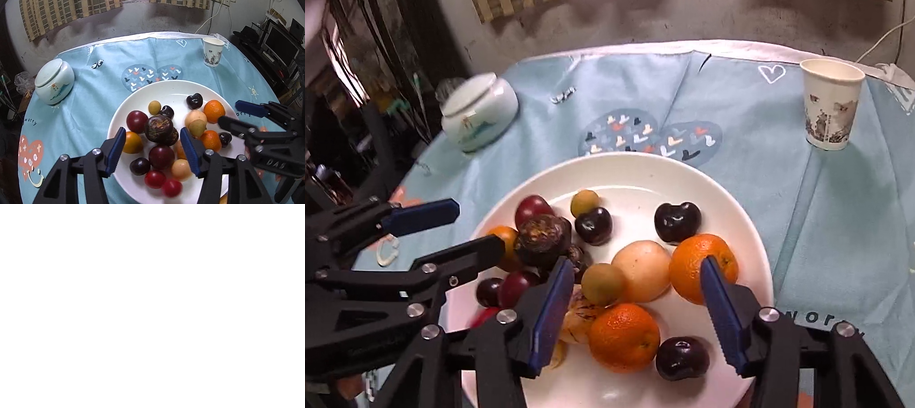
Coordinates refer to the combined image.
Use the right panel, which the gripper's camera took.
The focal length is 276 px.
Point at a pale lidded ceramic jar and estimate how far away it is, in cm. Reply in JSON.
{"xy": [479, 112], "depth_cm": 34.3}
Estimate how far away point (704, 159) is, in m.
0.27
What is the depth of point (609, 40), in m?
0.95
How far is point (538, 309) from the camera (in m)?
0.08
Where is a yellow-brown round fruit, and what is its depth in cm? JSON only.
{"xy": [602, 284], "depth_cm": 16.4}
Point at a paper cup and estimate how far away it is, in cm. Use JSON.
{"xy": [830, 104], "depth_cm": 20.4}
